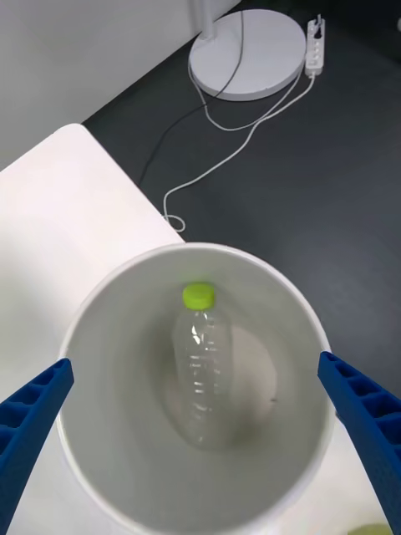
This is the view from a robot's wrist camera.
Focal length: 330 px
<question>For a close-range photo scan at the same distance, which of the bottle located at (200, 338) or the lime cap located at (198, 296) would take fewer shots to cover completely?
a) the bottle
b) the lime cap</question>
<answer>b</answer>
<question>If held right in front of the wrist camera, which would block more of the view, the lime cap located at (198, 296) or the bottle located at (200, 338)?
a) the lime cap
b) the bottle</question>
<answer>b</answer>
